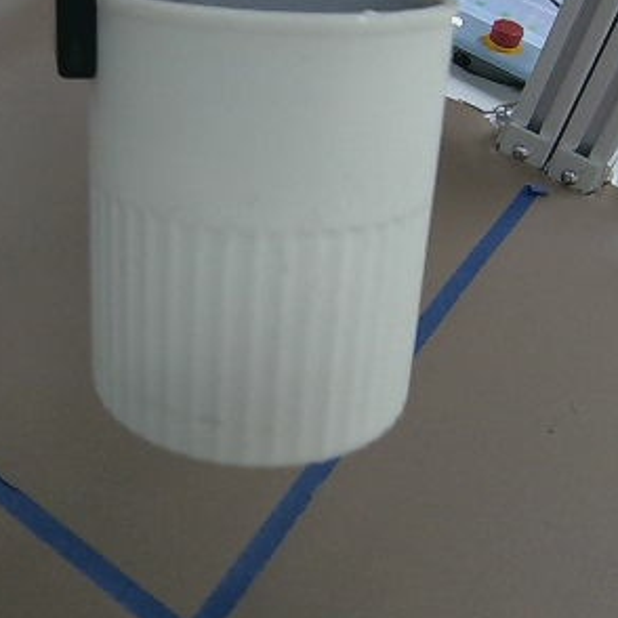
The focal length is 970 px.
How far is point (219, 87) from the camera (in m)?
0.22
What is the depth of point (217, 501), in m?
0.39
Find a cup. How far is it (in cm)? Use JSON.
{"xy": [270, 106], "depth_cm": 22.0}
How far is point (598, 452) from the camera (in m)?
0.44
